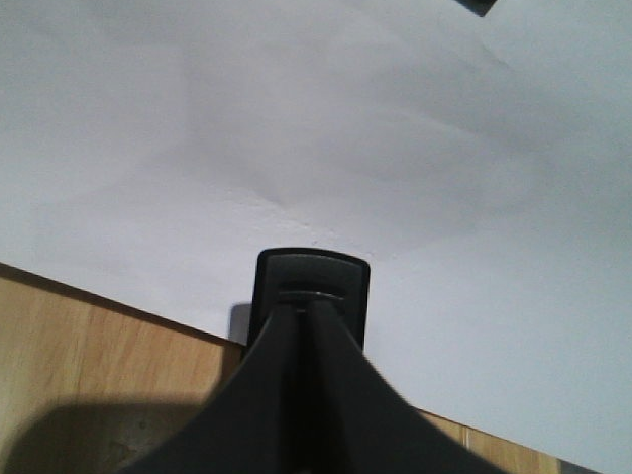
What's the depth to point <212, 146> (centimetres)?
24.5 centimetres, roughly.

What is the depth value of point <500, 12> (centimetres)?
30.1 centimetres from the camera.

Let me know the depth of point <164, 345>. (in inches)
Somewhere near 8.2 inches.

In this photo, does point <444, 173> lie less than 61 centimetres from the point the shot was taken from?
yes

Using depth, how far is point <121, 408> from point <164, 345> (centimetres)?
Close to 2.8 centimetres.

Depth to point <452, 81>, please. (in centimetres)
That's 28.4 centimetres.

